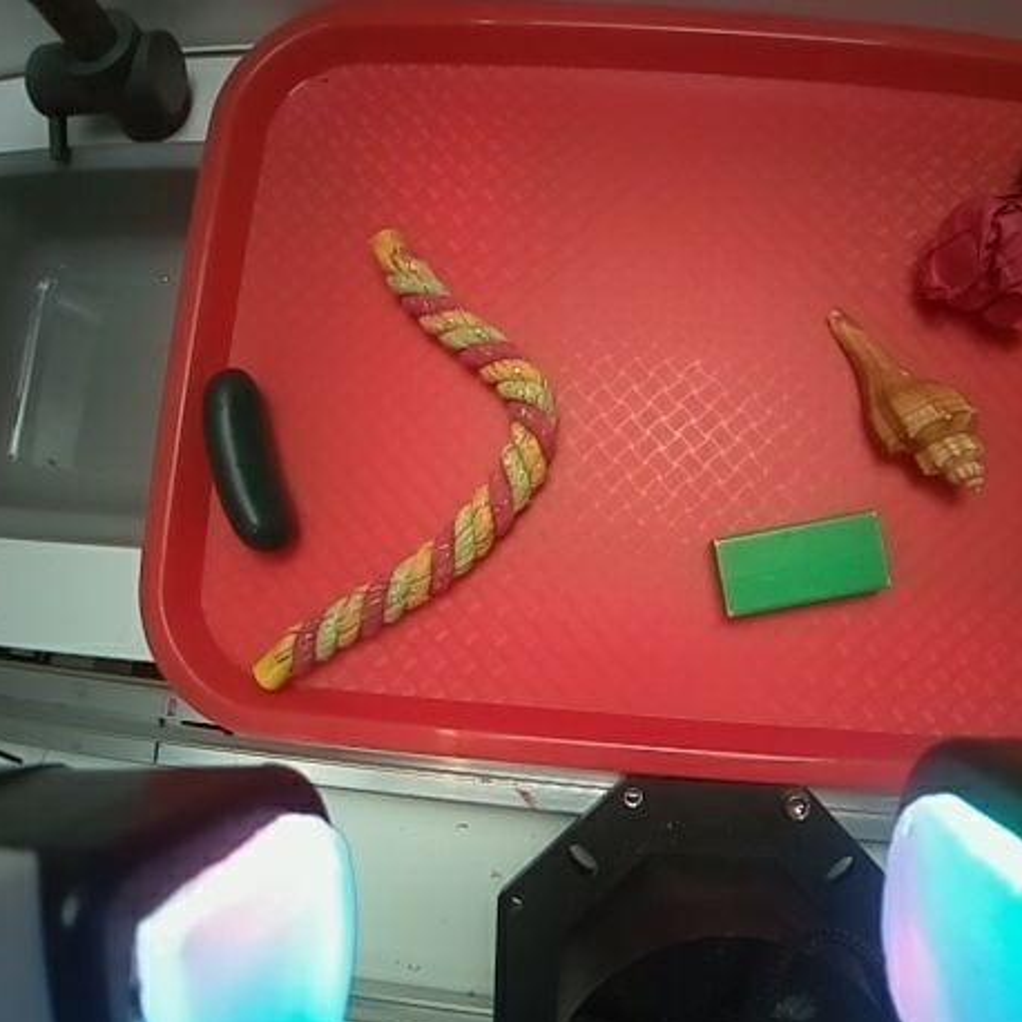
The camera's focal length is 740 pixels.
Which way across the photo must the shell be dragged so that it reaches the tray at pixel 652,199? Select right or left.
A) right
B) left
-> B) left
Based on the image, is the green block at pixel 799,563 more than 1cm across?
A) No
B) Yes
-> B) Yes
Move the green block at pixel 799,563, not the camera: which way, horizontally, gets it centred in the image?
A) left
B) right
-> A) left
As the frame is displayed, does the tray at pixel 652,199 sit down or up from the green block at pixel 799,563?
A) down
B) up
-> B) up
